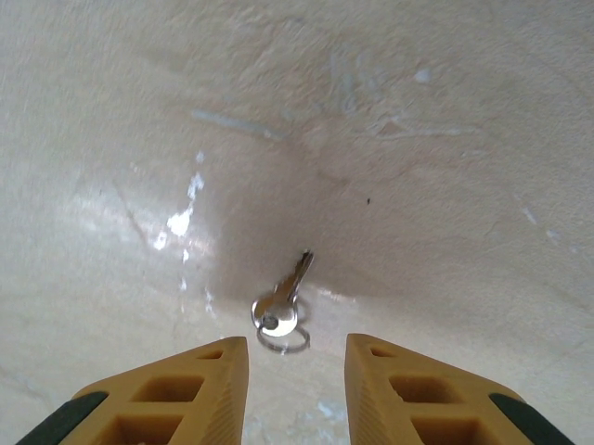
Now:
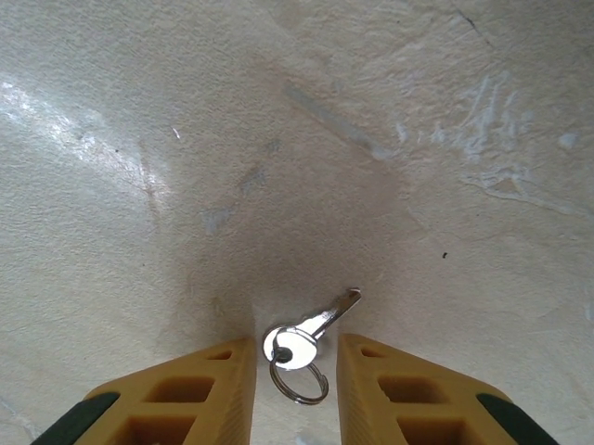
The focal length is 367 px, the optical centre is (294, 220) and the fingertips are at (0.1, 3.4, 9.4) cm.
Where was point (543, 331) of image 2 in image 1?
[497, 246]
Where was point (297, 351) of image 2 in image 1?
[281, 318]
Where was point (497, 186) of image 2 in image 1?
[383, 131]
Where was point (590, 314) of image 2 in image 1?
[534, 218]
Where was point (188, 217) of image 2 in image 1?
[162, 226]
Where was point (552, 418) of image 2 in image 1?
[557, 334]
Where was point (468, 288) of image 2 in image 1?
[404, 225]
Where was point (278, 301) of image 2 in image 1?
[252, 277]
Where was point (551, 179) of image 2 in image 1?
[427, 110]
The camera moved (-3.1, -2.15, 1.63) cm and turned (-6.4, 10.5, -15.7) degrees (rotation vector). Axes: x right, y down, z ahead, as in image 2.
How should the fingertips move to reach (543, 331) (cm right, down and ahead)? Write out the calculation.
Match in image 1: (497, 246)
Lens distortion: small
With the camera's turn undone = (497, 246) rotated by (6.4, -10.5, 15.7) degrees = (408, 246)
Disparity in x = 408 - 543 = -135 px
Pixels from centre = 408 - 294 = 114 px
Depth = (focal length × move right - pixels from centre × move ahead) / disparity = (367 × (-3.1) - 114 × 1.63) / (-135) = (-1137.7 - 185.82) / (-135) = -1323.52 / (-135) = 9.8 cm
Right of the camera = (x - centre x) × depth / focal length = (543 - 294) × 9.8 / 367 = 6.6 cm
Down from the camera = (y - centre y) × depth / focal length = (331 - 220) × 9.8 / 367 = 3.0 cm
Offset = (right, down, depth) - fingertips = (6.6, 3.0, 9.8) - (0.1, 3.4, 9.4) = (6.5, -0.4, 0.4) cm
Would closing now pinch that exact spot? no
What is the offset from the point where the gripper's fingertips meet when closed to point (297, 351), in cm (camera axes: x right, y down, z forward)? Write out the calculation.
Match in image 1: (281, 318)
Lens distortion: small
With the camera's turn undone = (281, 318) rotated by (6.4, -10.5, 15.7) degrees = (193, 261)
Disparity in x = 193 - 297 = -104 px
Pixels from centre = 193 - 294 = -101 px
Depth = (focal length × move right - pixels from centre × move ahead) / disparity = (367 × (-3.1) - (-101) × 1.63) / (-104) = (-1137.7 - (-164.63)) / (-104) = -973.07 / (-104) = 9.4 cm
Right of the camera = (x - centre x) × depth / focal length = (297 - 294) × 9.4 / 367 = 0.1 cm
Down from the camera = (y - centre y) × depth / focal length = (351 - 220) × 9.4 / 367 = 3.4 cm
Offset = (right, down, depth) - fingertips = (0.1, 3.4, 9.4) - (0.1, 3.4, 9.4) = (0.0, 0.0, 0.0) cm
Would closing now pinch that exact spot? yes
